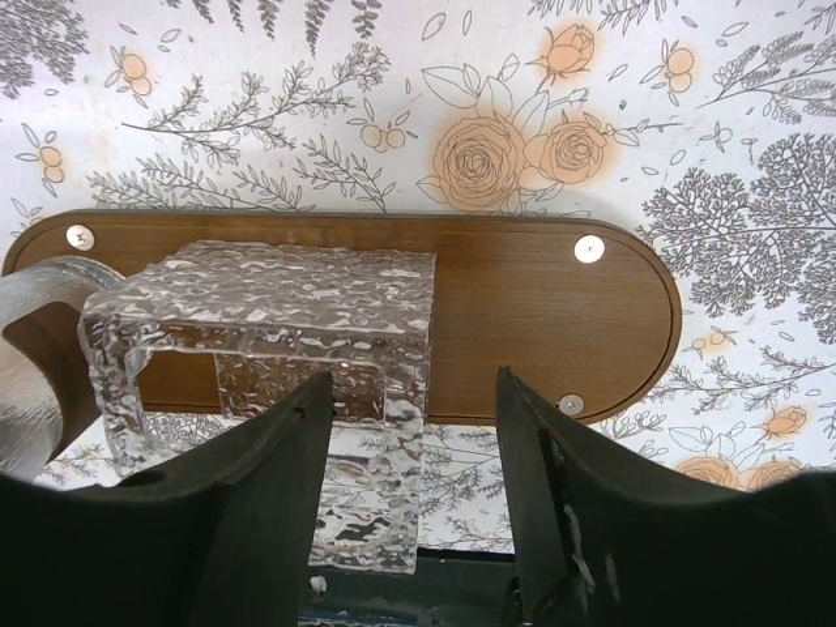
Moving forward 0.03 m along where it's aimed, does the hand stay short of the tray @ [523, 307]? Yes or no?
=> Yes
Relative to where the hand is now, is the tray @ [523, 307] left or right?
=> right
